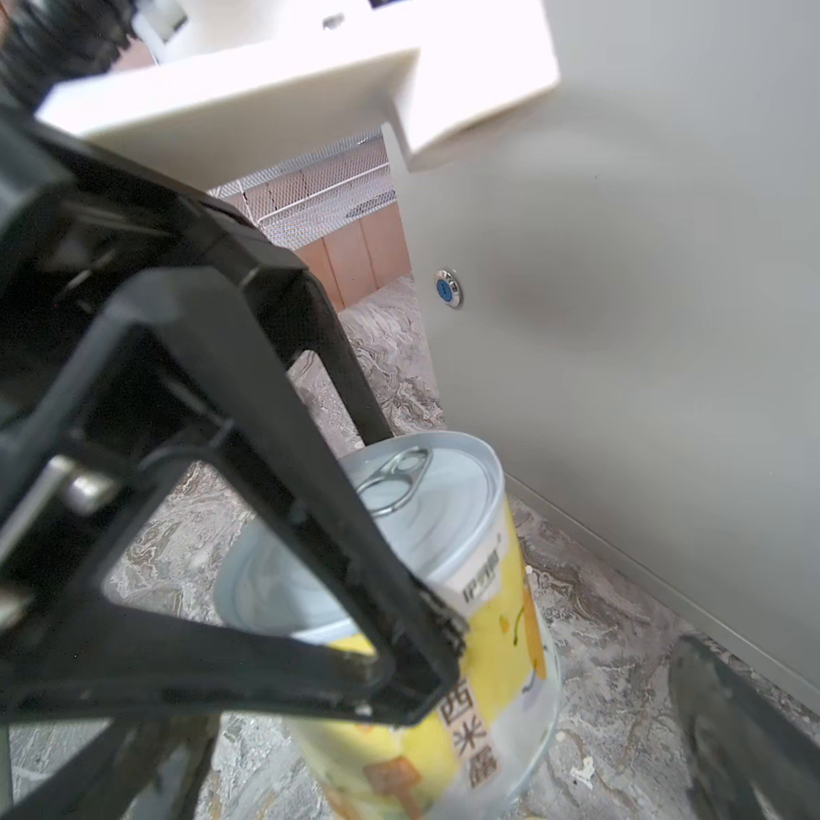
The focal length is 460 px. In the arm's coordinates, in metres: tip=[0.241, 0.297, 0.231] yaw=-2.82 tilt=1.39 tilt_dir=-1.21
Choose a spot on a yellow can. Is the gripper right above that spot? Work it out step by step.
Yellow can: pixel (445, 767)
Where the gripper would land: (437, 661)
Offset right in the picture ≈ -0.002 m
Offset up in the picture ≈ -0.012 m
Picture right, in the arm's axes = (cos(yaw), sin(yaw)) = (cos(-2.82), sin(-2.82)) = (-0.949, -0.316)
Picture up, in the arm's axes = (-sin(yaw), cos(yaw)) = (0.316, -0.949)
Move = offset right * picture right + offset up * picture up = -0.002 * (-0.949, -0.316) + (-0.012) * (0.316, -0.949) = (-0.002, 0.012) m
Target = tip + move = (0.241, 0.297) + (-0.002, 0.012) = (0.239, 0.309) m
Distance to move = sqrt((-0.002)^2 + 0.012^2) = 0.012 m
Lined up (within 0.02 m)? 0.012 < 0.02, so yes
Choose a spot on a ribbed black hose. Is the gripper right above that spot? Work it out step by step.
Ribbed black hose: pixel (67, 38)
Where the gripper would land: (437, 661)
Offset right in the picture ≈ -0.036 m
Offset up in the picture ≈ 0.040 m
Picture right, in the arm's axes = (cos(yaw), sin(yaw)) = (cos(-2.82), sin(-2.82)) = (-0.949, -0.316)
Picture up, in the arm's axes = (-sin(yaw), cos(yaw)) = (0.316, -0.949)
Move = offset right * picture right + offset up * picture up = -0.036 * (-0.949, -0.316) + 0.040 * (0.316, -0.949) = (0.047, -0.027) m
Target = tip + move = (0.241, 0.297) + (0.047, -0.027) = (0.288, 0.270) m
Distance to move = sqrt(0.047^2 + (-0.027)^2) = 0.054 m
Lined up (within 0.02 m)? 0.054 >= 0.02, so no
